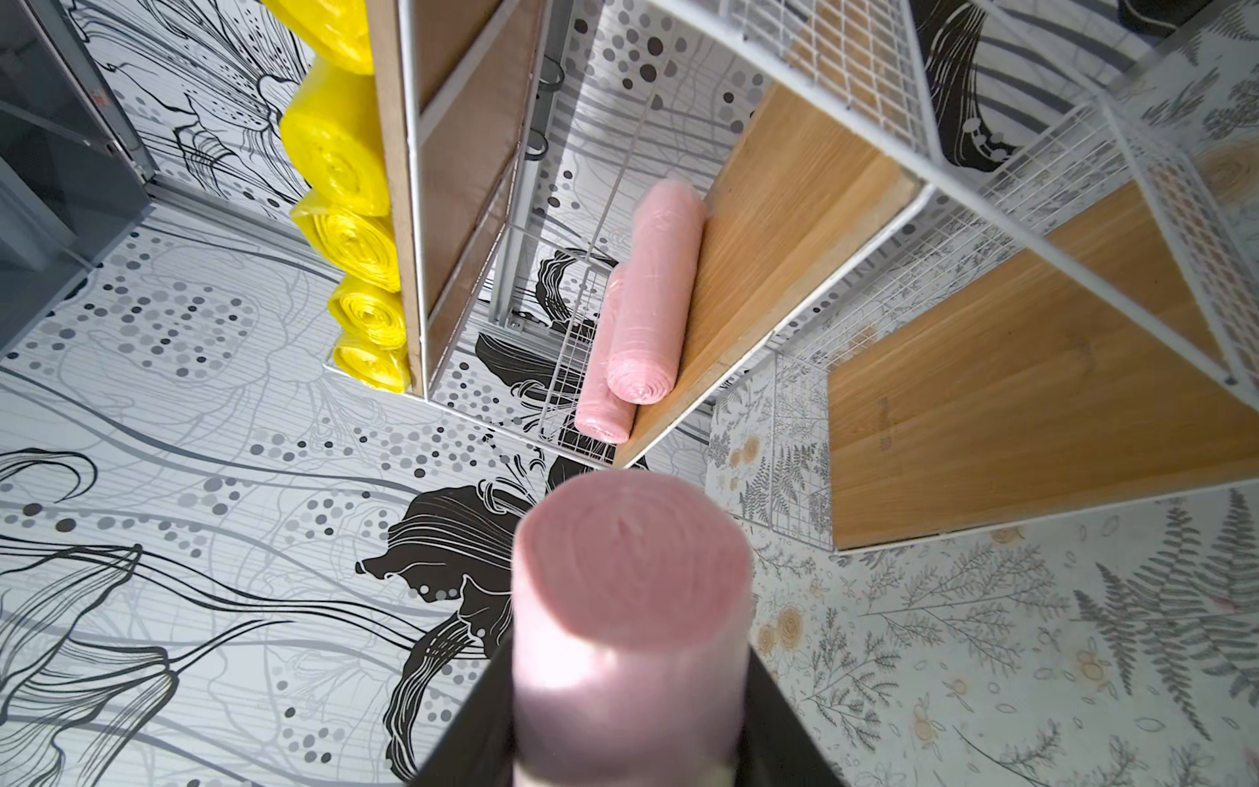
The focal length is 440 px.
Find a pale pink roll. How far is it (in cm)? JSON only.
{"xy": [644, 356], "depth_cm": 27.1}
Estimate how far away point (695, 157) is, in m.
0.488
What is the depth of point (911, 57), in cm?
16.4
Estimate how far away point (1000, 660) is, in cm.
28.7
